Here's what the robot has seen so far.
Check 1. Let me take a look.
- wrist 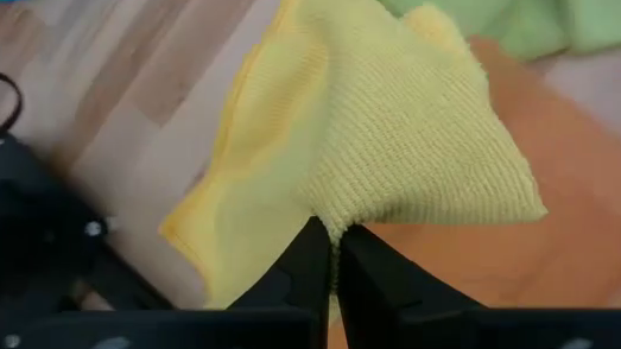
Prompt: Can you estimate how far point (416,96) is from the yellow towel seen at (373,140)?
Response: 0.019 metres.

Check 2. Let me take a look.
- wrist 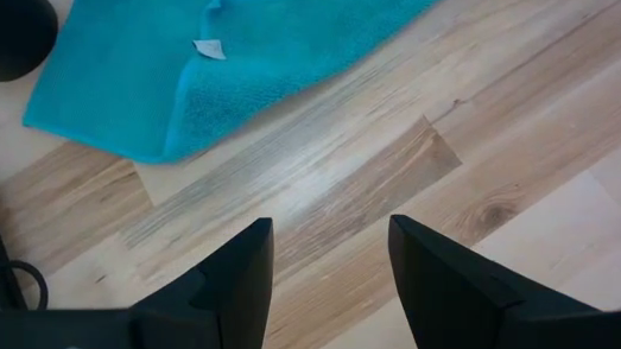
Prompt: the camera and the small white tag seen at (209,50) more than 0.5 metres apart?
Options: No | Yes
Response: No

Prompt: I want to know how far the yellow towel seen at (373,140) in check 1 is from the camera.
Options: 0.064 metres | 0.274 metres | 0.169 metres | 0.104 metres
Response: 0.104 metres

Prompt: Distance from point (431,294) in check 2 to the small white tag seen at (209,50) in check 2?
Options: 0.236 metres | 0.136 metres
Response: 0.236 metres

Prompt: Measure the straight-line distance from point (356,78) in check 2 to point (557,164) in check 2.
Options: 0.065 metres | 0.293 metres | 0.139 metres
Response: 0.139 metres

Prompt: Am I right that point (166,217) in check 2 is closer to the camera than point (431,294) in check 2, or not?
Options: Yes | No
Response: No

